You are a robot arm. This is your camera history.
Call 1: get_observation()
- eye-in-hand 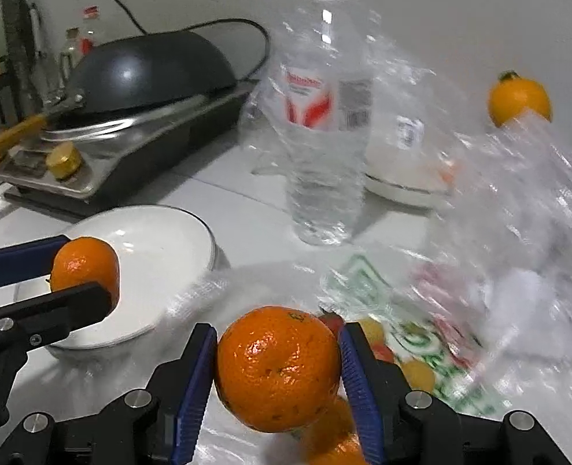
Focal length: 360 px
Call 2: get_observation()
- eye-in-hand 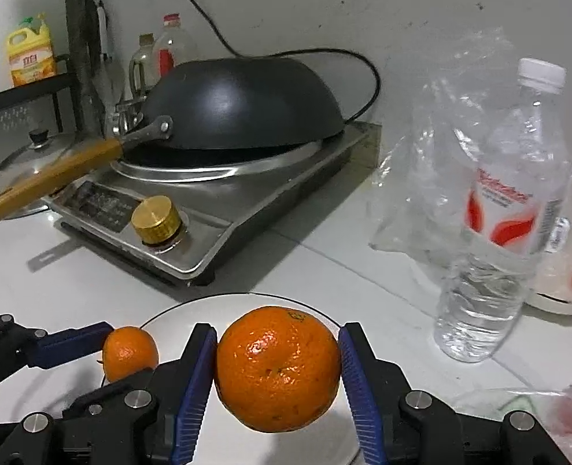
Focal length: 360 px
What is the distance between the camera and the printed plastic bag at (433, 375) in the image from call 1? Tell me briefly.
Roughly 7.3 inches.

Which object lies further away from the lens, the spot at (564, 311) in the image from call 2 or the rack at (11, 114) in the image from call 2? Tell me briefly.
My answer is the rack at (11, 114) in the image from call 2.

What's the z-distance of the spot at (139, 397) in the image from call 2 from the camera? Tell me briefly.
3.0 inches or so.

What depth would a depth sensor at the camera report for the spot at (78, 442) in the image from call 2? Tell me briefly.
Roughly 2.4 inches.

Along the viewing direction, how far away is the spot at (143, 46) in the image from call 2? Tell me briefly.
26.9 inches or so.

